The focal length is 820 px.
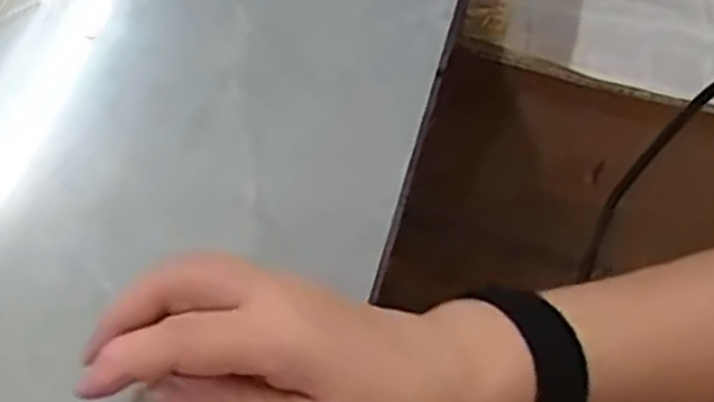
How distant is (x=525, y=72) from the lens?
0.562 metres

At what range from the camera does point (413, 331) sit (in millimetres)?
327

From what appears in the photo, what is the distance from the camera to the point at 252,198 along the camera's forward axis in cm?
39.0

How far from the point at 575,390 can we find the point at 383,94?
0.563 feet

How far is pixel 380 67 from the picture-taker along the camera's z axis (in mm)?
441

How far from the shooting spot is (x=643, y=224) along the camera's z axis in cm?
69.2

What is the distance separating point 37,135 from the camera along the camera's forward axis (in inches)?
15.07

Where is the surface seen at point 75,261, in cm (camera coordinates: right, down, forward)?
(-12.8, 2.8, 35.8)

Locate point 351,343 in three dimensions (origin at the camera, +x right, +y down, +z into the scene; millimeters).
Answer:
(-3, 51, 301)

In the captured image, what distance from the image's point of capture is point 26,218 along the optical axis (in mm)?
362

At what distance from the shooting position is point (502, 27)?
741 mm

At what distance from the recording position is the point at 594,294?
37.0cm

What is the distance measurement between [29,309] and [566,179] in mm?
454

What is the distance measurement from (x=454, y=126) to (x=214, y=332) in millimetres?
384

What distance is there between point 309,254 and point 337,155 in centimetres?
5.9

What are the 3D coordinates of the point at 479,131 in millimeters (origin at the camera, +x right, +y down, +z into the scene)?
(85, -51, 635)
